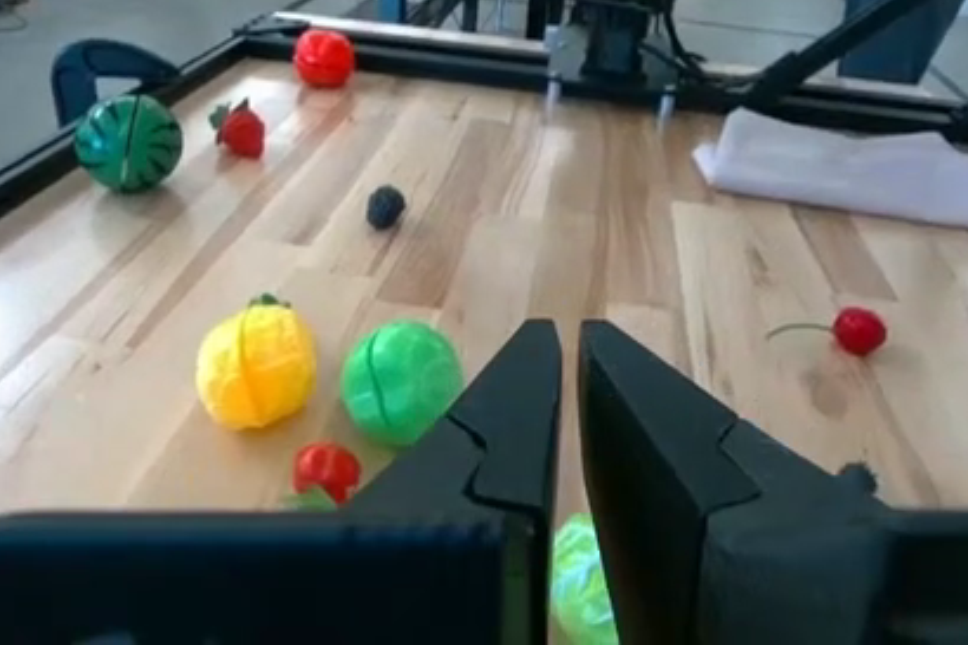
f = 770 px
Prompt: Would sliding the striped watermelon ball located at [131, 140] rightward in the image start closing the horizontal gap to the plain green ball located at [402, 374]?
A) yes B) no
Response: A

Prompt: Making a two-panel strip of the yellow fruit located at [256, 360] and the plain green ball located at [402, 374] arranged as they are in the photo, which panel goes on the right, the yellow fruit located at [256, 360] or the plain green ball located at [402, 374]?
A) the plain green ball B) the yellow fruit
Response: A

Prompt: Seen from the camera, would moving leftward make the gripper's sideways miss of the striped watermelon ball located at [131, 140] worse?
A) no B) yes
Response: A

Prompt: If something struck the yellow fruit located at [256, 360] on its right as seen in the photo, would the yellow fruit located at [256, 360] move toward the edge or the middle of the frame?
A) the middle B) the edge
Response: B

Prompt: Someone ordered these by distance from the lens, farthest first: the striped watermelon ball located at [131, 140], then the yellow fruit located at [256, 360]. Is that wrong or correct?
A) wrong B) correct
Response: B

